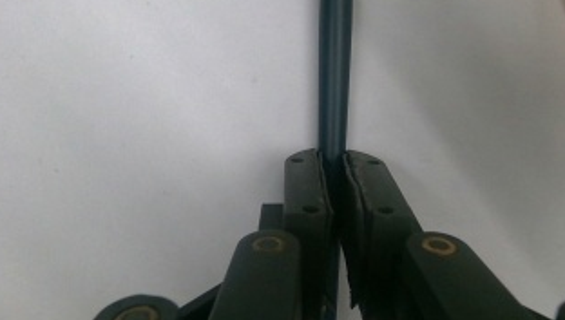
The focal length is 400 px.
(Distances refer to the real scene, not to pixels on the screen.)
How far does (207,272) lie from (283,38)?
0.216 ft

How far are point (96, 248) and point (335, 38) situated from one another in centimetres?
8.4

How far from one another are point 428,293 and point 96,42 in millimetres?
96

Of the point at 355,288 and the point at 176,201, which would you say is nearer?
the point at 355,288

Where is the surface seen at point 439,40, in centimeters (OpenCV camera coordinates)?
(4.1, -3.1, 10.2)

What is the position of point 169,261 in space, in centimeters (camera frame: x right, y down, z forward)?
(-3.1, 2.8, 10.9)

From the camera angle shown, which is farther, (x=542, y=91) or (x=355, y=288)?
(x=542, y=91)

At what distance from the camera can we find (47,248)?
0.355ft

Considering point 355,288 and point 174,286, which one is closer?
point 355,288

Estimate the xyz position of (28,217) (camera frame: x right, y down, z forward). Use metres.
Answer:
(-0.068, 0.016, 0.107)

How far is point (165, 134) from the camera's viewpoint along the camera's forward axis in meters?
0.105

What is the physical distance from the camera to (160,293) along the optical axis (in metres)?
0.110

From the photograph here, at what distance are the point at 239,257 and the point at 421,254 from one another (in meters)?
0.030

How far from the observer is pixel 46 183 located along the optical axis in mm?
106

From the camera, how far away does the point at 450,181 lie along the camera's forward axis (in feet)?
0.346

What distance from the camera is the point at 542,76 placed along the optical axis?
0.102m

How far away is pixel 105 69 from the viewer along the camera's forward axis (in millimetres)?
103

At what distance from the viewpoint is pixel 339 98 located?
98 mm

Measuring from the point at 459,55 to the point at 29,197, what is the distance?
12.0 cm

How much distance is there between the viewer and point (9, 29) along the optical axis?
0.102 m
